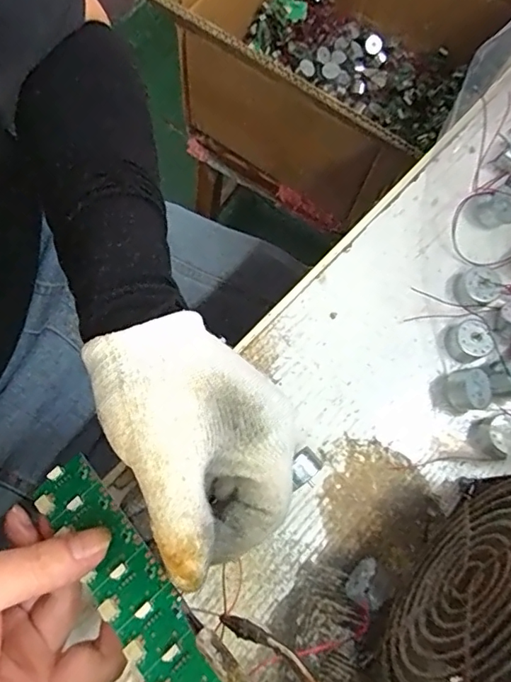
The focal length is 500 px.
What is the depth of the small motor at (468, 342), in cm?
30.2
